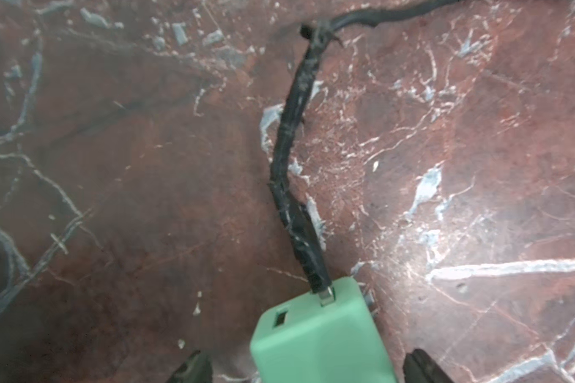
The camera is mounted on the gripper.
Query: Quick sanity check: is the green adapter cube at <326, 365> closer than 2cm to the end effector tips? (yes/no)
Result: Yes.
